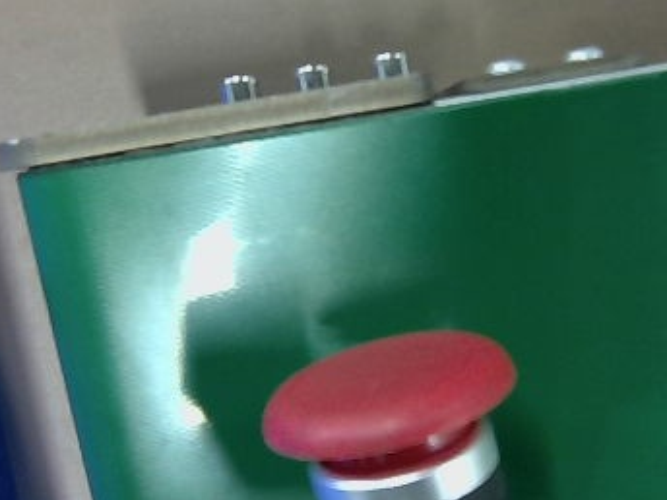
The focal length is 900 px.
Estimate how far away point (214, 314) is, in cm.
16.9
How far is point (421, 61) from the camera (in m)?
0.23
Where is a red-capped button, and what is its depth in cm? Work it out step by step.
Location: (384, 396)
Edges: (264, 429), (511, 362)
Size in pixels = sqrt((511 - 264)^2 + (429 - 362)^2) = 256 px
Real size: about 4.2 cm
Distance from the camera = focal length * real size / size in pixels = 900 * 4.2 / 256 = 14.8 cm
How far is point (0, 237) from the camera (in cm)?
23.5
